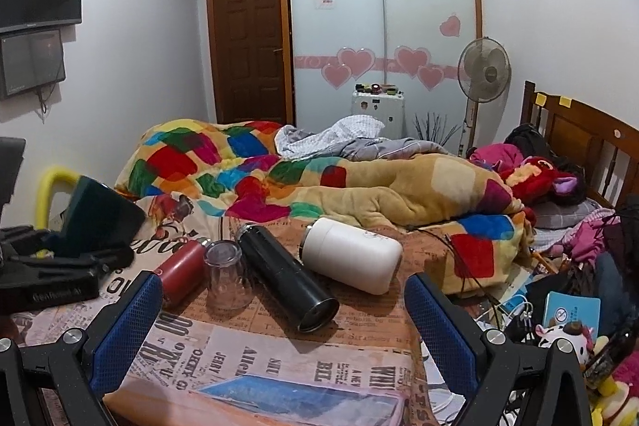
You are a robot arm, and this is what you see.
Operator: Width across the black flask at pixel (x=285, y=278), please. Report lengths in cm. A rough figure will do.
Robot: Best guess: 6 cm.
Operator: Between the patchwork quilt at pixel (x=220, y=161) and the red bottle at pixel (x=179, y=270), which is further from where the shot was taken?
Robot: The patchwork quilt is further.
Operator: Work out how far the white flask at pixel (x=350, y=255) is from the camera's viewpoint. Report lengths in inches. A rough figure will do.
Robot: 15 in.
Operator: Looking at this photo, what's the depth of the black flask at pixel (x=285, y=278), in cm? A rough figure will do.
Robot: About 38 cm from the camera.
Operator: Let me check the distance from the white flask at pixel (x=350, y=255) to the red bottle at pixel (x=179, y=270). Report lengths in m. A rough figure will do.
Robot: My estimate is 0.25 m.
